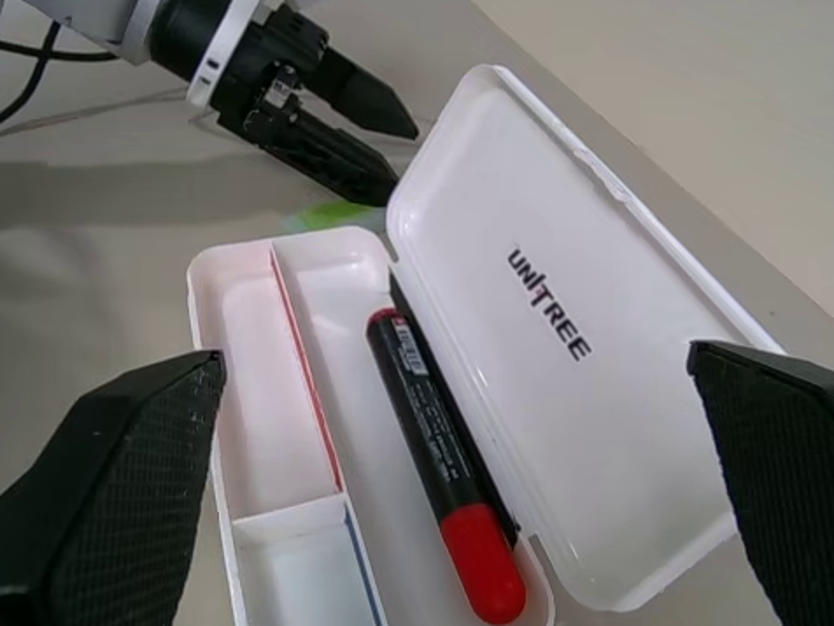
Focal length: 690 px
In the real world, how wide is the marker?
17 mm
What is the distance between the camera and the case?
232 mm
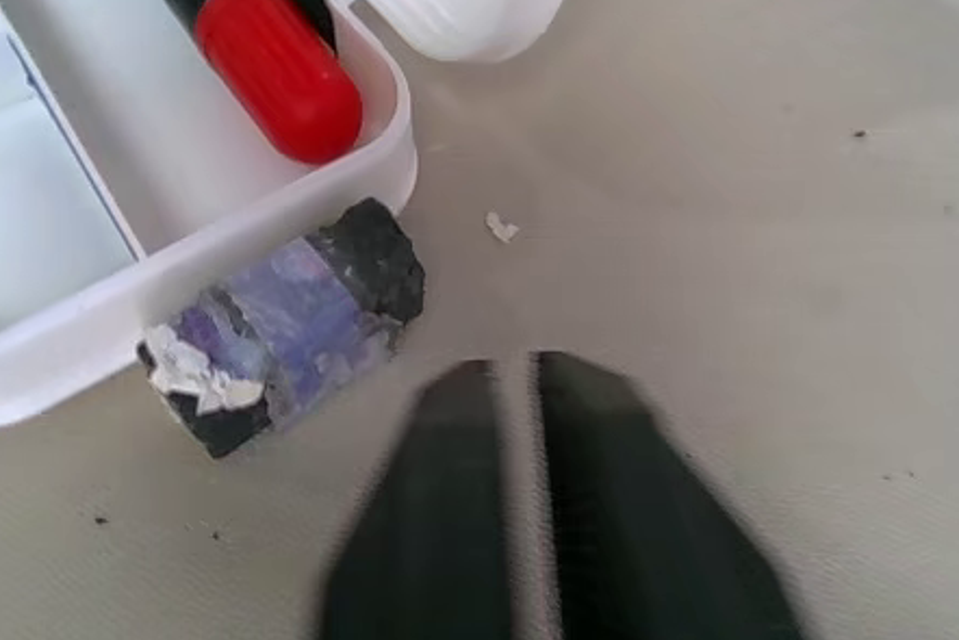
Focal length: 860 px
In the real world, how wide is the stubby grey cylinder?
21 mm
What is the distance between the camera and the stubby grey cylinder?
107 mm
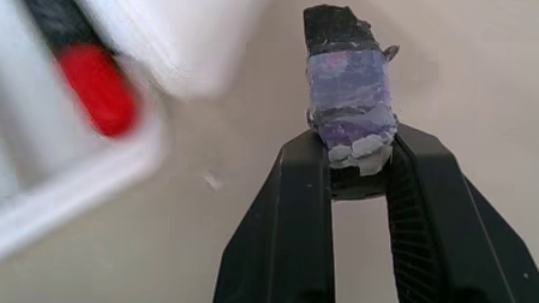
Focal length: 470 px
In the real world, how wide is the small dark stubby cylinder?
15 mm
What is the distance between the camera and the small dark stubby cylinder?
89 mm
